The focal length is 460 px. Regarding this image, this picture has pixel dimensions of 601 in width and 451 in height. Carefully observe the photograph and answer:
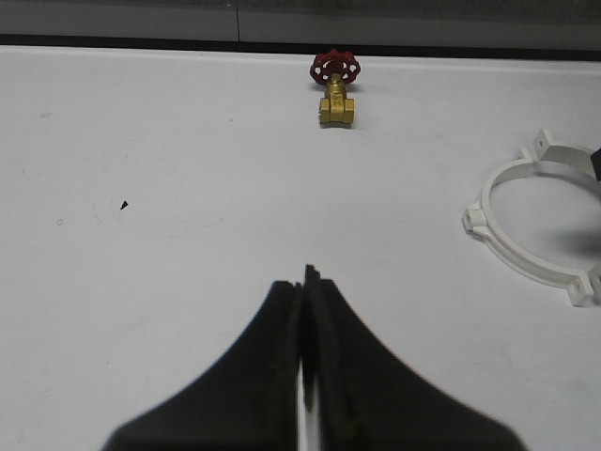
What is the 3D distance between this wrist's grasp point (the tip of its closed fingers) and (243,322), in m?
0.230

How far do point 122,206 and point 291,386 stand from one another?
353 mm

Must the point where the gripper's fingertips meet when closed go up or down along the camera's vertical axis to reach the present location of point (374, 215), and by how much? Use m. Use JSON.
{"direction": "up", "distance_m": 0.025}

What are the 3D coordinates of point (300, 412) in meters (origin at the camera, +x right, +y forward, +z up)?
(-0.001, 0.299, -0.132)

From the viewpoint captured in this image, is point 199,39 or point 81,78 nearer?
point 81,78

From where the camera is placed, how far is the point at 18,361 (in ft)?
1.022

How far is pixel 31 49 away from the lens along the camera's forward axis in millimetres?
517

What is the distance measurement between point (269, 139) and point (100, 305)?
0.700 ft

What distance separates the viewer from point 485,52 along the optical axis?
0.556 metres

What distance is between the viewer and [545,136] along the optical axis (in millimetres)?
429

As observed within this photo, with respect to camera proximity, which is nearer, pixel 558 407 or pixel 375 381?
pixel 375 381

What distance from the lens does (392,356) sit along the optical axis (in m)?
0.077

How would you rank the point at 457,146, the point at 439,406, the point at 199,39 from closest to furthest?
the point at 439,406 → the point at 457,146 → the point at 199,39

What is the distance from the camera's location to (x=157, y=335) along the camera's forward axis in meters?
0.327

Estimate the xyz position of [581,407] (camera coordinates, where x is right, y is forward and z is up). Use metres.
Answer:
(0.186, 0.310, -0.133)

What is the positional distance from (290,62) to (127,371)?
14.43 inches

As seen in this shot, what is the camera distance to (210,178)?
419mm

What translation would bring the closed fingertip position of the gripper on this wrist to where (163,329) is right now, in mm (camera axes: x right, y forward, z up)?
(-97, 214, -54)

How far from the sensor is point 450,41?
54.4cm

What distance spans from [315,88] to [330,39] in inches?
2.96

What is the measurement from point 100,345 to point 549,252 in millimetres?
355

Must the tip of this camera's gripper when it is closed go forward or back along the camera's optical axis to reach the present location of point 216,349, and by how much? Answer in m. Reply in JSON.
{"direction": "forward", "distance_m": 0.206}

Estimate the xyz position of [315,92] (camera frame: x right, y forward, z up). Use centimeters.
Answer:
(1.6, 50.0, 12.3)

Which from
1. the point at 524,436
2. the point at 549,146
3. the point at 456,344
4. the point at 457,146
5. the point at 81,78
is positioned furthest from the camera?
the point at 81,78

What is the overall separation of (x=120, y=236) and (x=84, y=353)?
9.6cm

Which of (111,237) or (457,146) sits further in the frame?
(457,146)

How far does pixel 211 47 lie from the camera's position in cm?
53.7
